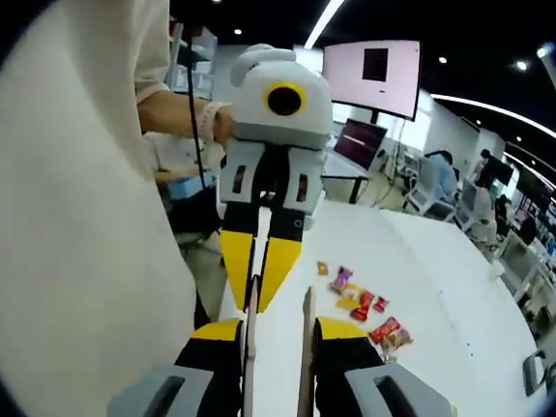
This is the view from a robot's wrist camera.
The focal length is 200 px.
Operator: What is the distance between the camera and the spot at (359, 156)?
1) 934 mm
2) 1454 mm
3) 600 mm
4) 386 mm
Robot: 1
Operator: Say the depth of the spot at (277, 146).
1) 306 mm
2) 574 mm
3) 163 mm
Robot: 3
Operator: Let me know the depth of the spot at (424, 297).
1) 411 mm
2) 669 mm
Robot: 1
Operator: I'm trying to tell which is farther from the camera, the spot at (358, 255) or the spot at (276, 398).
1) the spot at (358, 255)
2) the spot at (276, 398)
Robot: 1
